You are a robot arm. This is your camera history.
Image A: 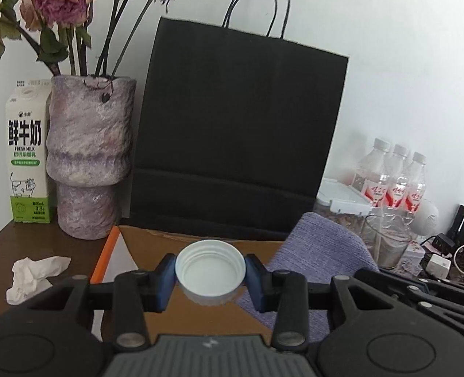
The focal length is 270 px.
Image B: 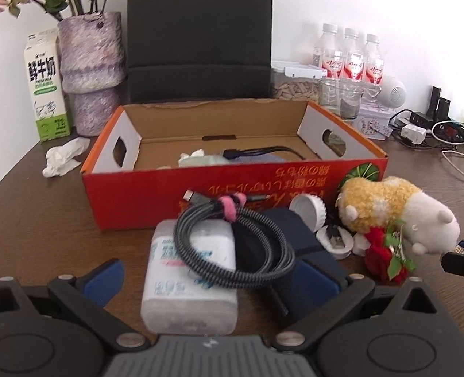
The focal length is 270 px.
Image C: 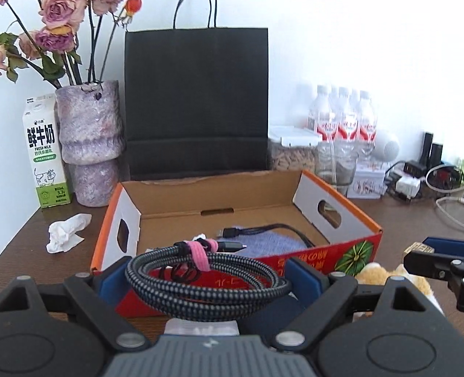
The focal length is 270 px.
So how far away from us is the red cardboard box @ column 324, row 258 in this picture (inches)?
around 11.0 in

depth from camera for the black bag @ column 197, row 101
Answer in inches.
around 18.0 in

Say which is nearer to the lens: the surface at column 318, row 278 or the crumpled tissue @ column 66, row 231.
the surface at column 318, row 278

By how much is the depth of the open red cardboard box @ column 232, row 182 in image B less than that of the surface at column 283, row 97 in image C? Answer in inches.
13.1 in

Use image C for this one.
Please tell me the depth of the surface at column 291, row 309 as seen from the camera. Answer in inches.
around 9.5 in

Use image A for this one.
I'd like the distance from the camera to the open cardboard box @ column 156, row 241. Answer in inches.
around 12.5 in

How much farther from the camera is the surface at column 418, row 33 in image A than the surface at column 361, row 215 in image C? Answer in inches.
2.9 in

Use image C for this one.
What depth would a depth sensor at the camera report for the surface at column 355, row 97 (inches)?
around 23.1 in

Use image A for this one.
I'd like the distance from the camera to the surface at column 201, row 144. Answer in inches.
around 13.5 in

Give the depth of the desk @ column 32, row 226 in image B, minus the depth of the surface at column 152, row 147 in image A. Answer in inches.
-3.1 in

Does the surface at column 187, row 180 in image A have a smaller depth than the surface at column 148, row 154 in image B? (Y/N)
Y

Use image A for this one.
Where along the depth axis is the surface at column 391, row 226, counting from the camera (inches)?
around 19.4 in

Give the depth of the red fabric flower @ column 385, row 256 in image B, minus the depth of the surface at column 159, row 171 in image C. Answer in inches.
-11.3 in

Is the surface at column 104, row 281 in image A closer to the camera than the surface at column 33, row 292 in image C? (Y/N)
N

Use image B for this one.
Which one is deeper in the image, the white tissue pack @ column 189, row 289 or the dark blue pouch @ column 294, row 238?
the dark blue pouch

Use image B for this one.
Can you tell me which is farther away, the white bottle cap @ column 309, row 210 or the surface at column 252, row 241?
the white bottle cap @ column 309, row 210

